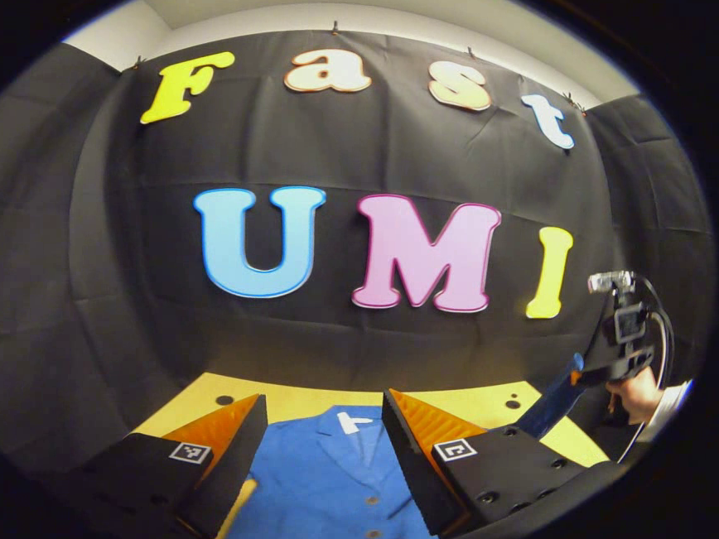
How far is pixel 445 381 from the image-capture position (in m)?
0.758

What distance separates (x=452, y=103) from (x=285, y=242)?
633 millimetres

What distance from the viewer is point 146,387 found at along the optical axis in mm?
584

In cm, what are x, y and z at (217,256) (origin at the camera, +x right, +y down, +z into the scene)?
(-36.0, -4.2, 60.6)

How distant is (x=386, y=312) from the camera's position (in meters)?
0.685

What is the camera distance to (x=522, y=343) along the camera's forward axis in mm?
727

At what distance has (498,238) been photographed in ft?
2.106

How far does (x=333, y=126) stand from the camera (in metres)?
0.557

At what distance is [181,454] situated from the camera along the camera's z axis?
2.00 inches

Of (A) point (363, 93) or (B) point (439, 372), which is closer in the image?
(A) point (363, 93)

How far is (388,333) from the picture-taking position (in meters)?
0.701

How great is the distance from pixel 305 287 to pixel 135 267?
20.93 inches

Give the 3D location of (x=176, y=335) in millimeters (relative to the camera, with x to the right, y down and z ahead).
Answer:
(-555, 229, 648)

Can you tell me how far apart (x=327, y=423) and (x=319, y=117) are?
85.1 cm

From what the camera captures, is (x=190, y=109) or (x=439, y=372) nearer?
(x=190, y=109)

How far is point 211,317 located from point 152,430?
398 millimetres

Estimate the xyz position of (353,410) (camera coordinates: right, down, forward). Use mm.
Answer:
(-4, 417, 605)

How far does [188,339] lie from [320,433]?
0.503 m

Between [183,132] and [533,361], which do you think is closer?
[183,132]

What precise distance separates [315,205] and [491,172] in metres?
0.481

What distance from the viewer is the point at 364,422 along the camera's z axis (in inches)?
21.82
